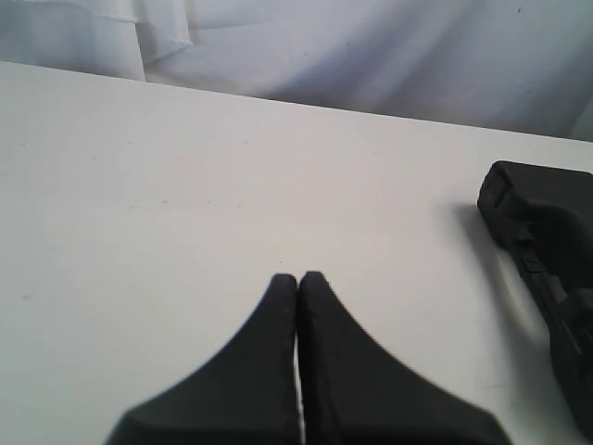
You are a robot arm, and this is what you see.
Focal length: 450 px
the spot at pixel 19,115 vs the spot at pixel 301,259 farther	the spot at pixel 19,115
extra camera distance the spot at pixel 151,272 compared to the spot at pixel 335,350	12 inches
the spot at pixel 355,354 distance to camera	3 inches
